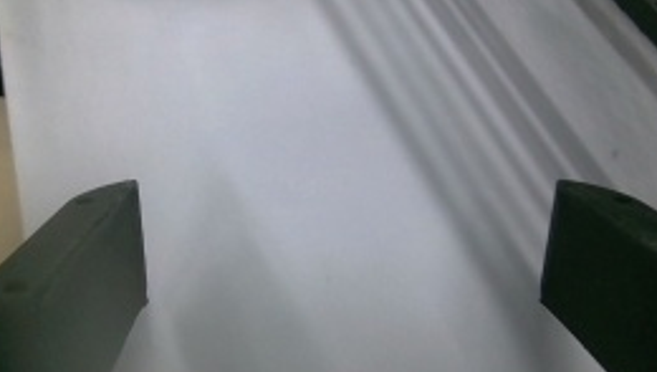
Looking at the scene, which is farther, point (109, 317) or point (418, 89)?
point (418, 89)

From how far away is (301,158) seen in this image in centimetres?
12.7

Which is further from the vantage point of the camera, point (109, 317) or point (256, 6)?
point (256, 6)

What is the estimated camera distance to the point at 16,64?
14.2cm

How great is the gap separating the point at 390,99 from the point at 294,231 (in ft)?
0.132

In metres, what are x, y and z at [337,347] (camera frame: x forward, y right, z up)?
(0.109, 0.002, -0.032)

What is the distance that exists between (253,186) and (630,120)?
0.287ft

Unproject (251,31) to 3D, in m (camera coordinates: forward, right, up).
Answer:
(0.144, -0.021, 0.041)

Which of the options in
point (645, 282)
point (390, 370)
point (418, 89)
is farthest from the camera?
point (418, 89)

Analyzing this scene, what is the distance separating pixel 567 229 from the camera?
0.283 feet

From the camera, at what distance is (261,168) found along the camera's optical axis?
0.127m

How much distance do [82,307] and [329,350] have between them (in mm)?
53

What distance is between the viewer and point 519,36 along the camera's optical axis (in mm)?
140

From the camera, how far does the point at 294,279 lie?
0.378 feet

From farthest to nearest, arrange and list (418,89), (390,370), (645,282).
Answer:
(418,89) → (390,370) → (645,282)

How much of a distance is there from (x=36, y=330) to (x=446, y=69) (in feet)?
0.356

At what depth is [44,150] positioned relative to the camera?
130 millimetres

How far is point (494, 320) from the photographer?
0.111 meters

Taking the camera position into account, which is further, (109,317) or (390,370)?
(390,370)

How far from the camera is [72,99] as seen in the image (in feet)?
0.448

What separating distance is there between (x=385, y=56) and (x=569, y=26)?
0.154ft

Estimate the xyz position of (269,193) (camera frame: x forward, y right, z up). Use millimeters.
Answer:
(124, -14, -2)

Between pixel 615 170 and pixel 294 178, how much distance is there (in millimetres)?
71
